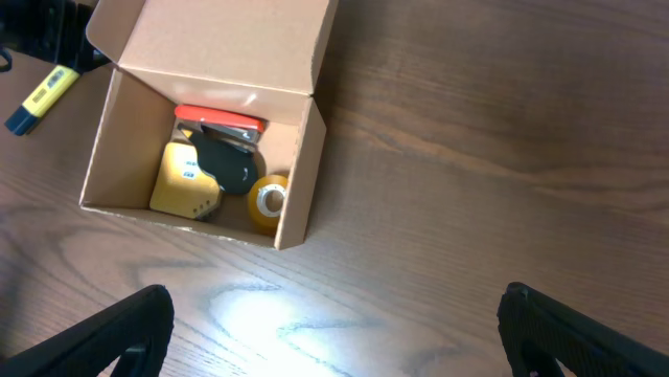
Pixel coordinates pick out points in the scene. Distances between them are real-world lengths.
Q1. Pixel (581, 117) to pixel (62, 173), how far?
A1. about 61.0 centimeters

Q2. Judging by depth only, is pixel (62, 173) nearer to the viewer than pixel (581, 117)? (yes/no)
A2. no

Q3. Of pixel (99, 37) and pixel (424, 307), which one is farther from the camera?
A3. pixel (424, 307)

Q4. From the camera, how far is pixel (227, 19)?
A4. about 31.3 centimeters

